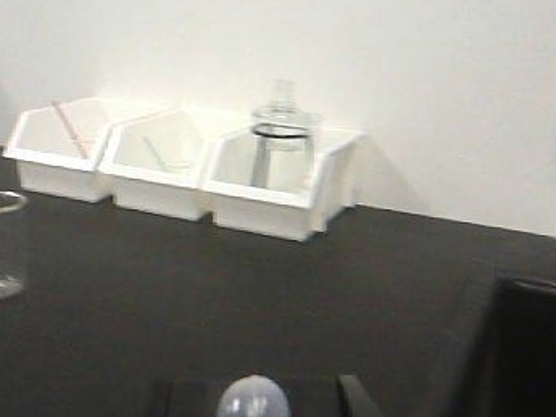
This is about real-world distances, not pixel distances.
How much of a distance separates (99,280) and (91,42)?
0.57m

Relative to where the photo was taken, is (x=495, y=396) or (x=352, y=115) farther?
(x=352, y=115)

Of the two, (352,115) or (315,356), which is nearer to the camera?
(315,356)

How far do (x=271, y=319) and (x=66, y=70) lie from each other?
731 mm

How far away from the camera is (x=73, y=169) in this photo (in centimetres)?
112.6

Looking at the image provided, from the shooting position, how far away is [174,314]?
811 mm

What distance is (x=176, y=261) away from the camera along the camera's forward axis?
95.0cm

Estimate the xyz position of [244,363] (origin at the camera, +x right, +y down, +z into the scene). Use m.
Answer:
(-0.031, 0.142, 0.724)

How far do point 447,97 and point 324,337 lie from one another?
1.619 feet

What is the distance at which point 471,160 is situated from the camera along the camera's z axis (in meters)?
1.15

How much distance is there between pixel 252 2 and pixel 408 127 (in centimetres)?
30.2

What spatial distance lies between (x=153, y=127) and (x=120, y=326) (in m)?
0.48

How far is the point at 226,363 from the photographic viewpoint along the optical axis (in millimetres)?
723

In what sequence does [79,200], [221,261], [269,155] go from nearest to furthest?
[221,261] < [269,155] < [79,200]

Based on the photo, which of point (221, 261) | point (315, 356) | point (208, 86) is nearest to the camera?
point (315, 356)

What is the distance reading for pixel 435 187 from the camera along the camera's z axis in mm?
1175

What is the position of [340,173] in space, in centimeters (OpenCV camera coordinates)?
(8.9, -5.0, 113.6)

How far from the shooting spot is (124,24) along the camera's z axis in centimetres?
128.9

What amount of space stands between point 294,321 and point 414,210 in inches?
17.25

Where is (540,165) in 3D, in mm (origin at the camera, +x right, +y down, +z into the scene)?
(361, -59, 1114)

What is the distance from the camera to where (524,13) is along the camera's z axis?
1076 millimetres

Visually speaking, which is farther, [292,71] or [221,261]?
[292,71]

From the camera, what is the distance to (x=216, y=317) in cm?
80.9
